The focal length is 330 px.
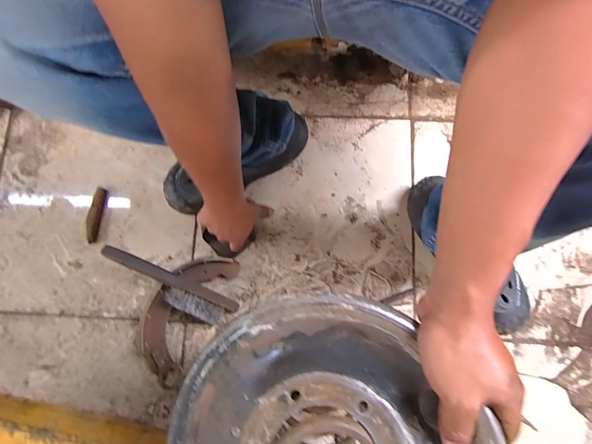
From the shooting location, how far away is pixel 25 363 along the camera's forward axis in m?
0.575

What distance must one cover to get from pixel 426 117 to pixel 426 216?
0.240 m

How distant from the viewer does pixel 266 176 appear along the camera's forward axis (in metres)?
0.622

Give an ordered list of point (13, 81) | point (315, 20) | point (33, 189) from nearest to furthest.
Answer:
point (13, 81)
point (315, 20)
point (33, 189)

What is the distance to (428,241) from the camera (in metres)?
0.512

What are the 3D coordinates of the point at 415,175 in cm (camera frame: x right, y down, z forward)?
(22.6, -8.8, 62.0)

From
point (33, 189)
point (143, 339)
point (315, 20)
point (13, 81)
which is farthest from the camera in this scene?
point (33, 189)

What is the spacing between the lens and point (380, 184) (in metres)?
0.620

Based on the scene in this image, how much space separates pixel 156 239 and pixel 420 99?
577mm

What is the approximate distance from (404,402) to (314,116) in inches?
20.65

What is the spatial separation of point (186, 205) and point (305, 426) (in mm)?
411

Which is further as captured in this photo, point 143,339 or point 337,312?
point 143,339

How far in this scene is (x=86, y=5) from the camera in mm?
260

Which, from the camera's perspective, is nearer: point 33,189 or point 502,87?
point 502,87

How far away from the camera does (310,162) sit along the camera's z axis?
2.078 feet

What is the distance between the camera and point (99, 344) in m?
0.574

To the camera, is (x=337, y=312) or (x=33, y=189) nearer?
(x=337, y=312)

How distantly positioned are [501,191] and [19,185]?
2.613ft

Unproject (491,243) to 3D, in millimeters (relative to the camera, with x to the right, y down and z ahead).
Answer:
(133, 15, 223)

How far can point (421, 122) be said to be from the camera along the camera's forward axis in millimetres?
642

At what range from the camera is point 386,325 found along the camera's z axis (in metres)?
0.269

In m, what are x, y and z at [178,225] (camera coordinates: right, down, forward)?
(-0.221, 0.006, 0.618)

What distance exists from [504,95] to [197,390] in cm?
32.7
